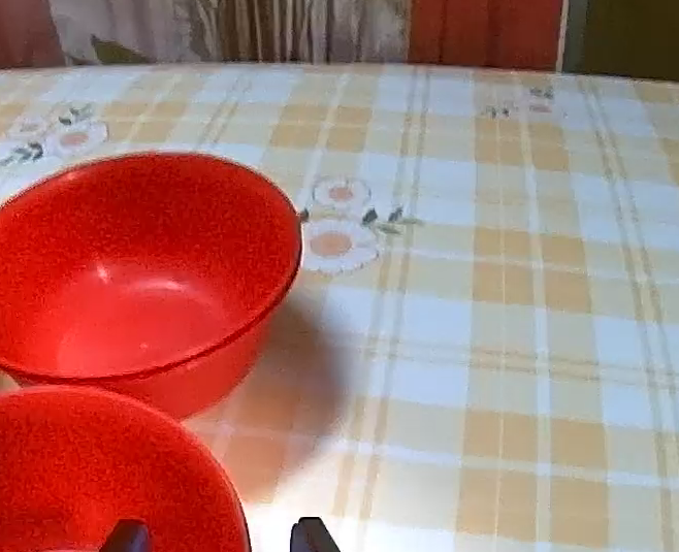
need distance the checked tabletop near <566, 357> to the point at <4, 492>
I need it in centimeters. 19.3 cm
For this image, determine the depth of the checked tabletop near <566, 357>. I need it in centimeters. 27.2 cm
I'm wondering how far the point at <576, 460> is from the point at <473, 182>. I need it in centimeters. 16.0 cm
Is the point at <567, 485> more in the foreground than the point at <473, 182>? yes
